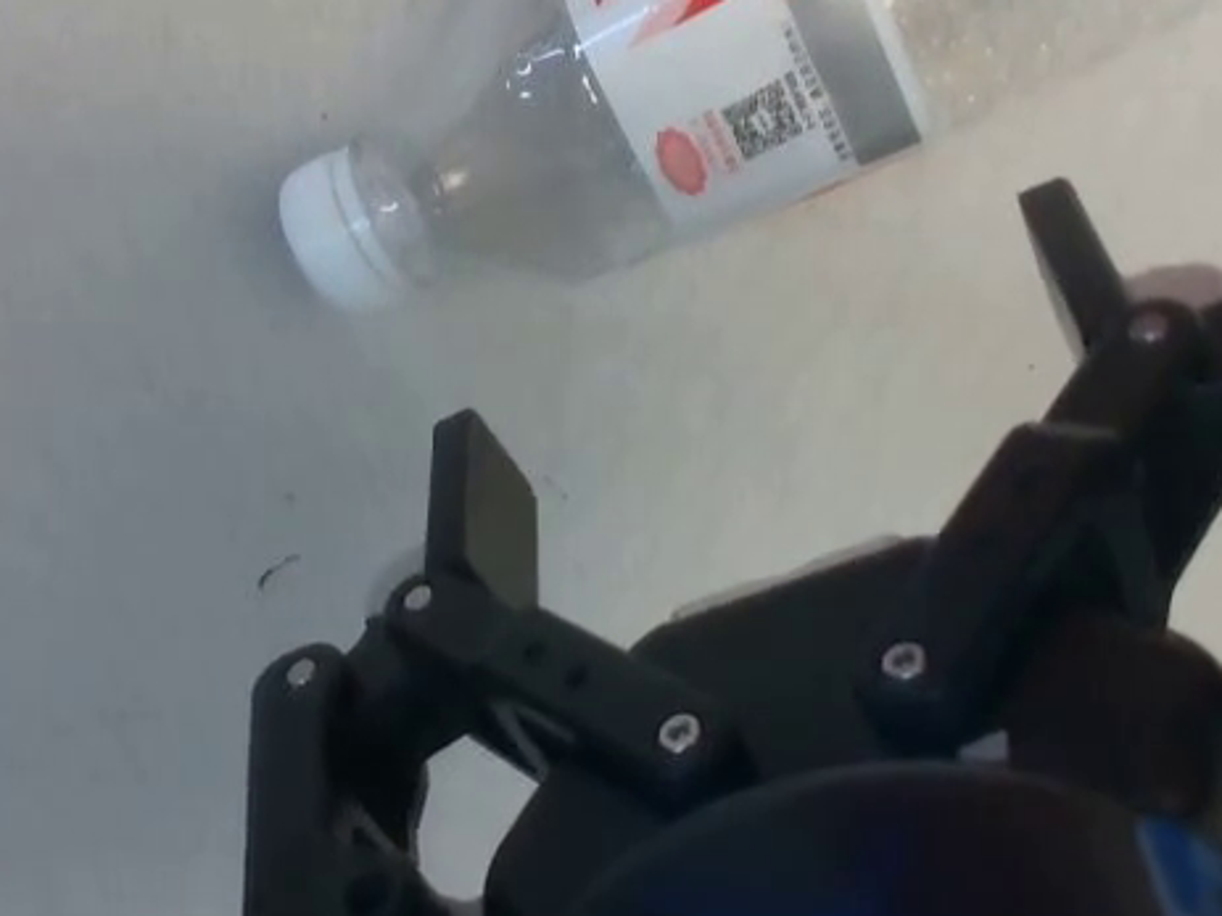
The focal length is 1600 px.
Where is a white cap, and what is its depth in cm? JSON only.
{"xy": [352, 267], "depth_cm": 31.9}
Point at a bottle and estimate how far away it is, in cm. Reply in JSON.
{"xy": [669, 69], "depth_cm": 27.9}
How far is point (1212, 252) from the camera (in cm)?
37.5
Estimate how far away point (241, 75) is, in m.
0.340
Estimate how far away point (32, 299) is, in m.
0.373
